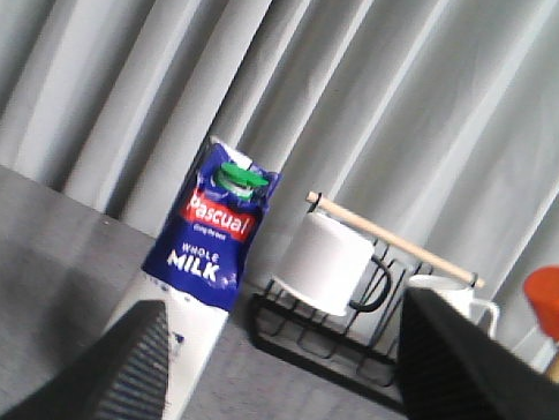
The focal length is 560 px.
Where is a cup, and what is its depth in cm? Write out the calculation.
Location: (459, 294)
Endpoints: (419, 274), (497, 321)
Size in pixels = √((497 − 419)² + (321 − 274)²) = 91 px
Actual size ≈ 10.2 cm
Distance = focal length × actual size ÷ size in pixels = 560 × 10.2 ÷ 91 = 62.8 cm
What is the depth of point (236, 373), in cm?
55.6
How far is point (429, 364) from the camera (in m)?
0.098
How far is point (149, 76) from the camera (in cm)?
74.4
